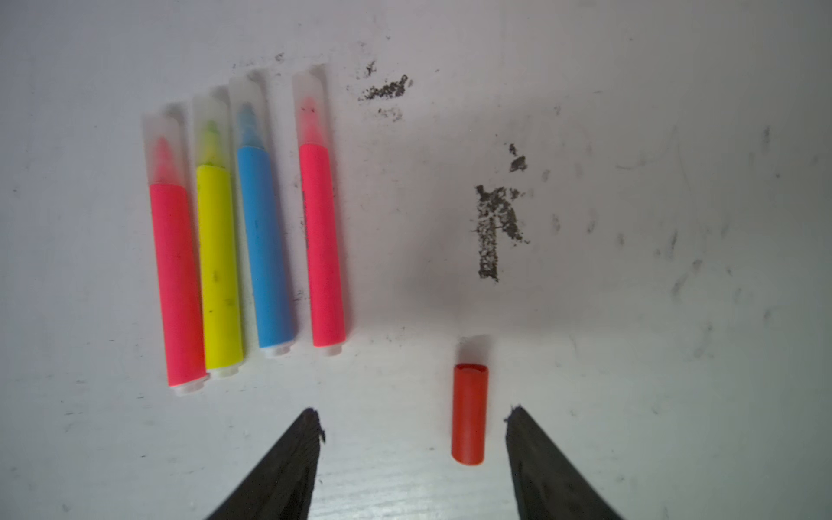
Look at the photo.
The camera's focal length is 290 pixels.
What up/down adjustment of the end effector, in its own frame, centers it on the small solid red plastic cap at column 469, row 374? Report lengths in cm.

Shift 2.3 cm down.

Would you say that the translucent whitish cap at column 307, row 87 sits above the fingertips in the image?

Yes.

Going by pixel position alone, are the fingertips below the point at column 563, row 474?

No.

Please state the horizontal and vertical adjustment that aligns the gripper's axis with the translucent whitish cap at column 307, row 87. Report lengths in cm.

Go 5.4 cm left and 9.2 cm up.

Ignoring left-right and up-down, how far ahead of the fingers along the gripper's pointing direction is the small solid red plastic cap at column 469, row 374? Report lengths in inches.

1.5 in from the fingertips.

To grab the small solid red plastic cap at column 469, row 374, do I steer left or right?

The small solid red plastic cap at column 469, row 374? right.

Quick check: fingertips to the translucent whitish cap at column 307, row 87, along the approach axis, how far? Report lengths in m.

Around 0.112 m to go.

